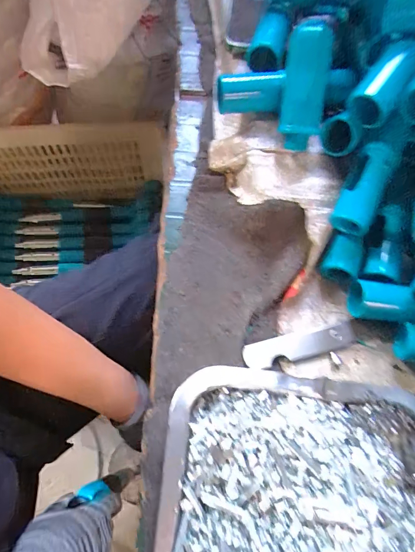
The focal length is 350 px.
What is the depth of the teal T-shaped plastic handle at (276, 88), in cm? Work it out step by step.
Opposite edges: (303, 20), (302, 151)
Physical span ~ 10.8 cm
Apparent span = sqrt((303 - 302)**2 + (151 - 20)**2) = 131 px
Depth = focal length * physical span / apparent span = 350 * 10.8 / 131 = 28.9 cm
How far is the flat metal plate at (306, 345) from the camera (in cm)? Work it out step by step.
Opposite edges: (243, 359), (354, 333)
Physical span ~ 9.1 cm
Apparent span = sqrt((354 - 243)**2 + (359 - 333)**2) = 114 px
Depth = focal length * physical span / apparent span = 350 * 9.1 / 114 = 27.9 cm
